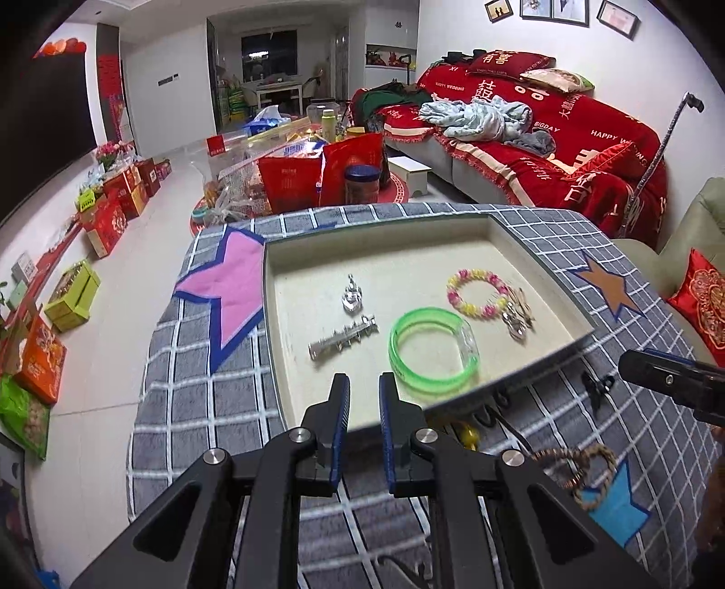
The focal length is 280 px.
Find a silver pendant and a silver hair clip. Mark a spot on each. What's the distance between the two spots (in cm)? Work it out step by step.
Silver pendant: at (353, 295), depth ≈ 26.4 cm
Silver hair clip: at (342, 340), depth ≈ 22.9 cm
Offset in the image plane ≈ 4.0 cm
Depth offset = 26.4 - 22.9 = 3.5 cm
Distance = √(offset in the image plane² + depth offset²) = √(4.0² + 3.5²) = 5.3 cm
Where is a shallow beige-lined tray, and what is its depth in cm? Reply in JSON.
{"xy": [521, 253], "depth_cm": 29.8}
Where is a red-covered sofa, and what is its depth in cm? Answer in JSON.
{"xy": [566, 136], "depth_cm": 106.8}
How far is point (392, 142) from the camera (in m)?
2.006
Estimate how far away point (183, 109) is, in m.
2.704
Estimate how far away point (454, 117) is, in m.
1.239
